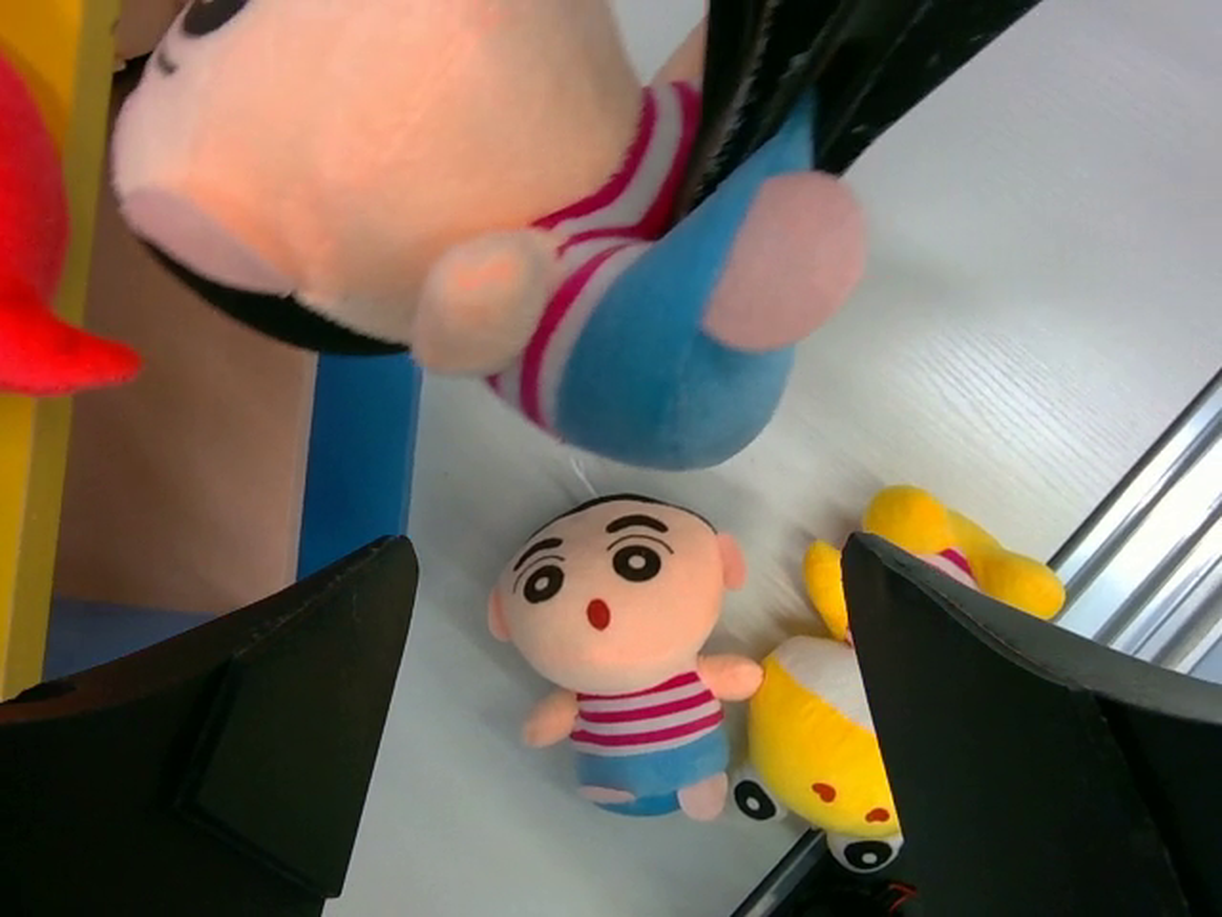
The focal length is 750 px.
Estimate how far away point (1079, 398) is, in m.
0.430
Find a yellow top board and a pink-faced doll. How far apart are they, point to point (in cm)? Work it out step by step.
Yellow top board: at (58, 39), depth ≈ 20.2 cm
Pink-faced doll: at (608, 600), depth ≈ 35.8 cm
Gap across the image ≈ 23.4 cm
Depth gap = 35.8 - 20.2 = 15.6 cm
Straight-line distance = sqrt(gap across the image^2 + depth gap^2) = sqrt(23.4^2 + 15.6^2) = 28.1 cm
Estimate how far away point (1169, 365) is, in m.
0.426
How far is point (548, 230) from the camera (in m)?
0.147
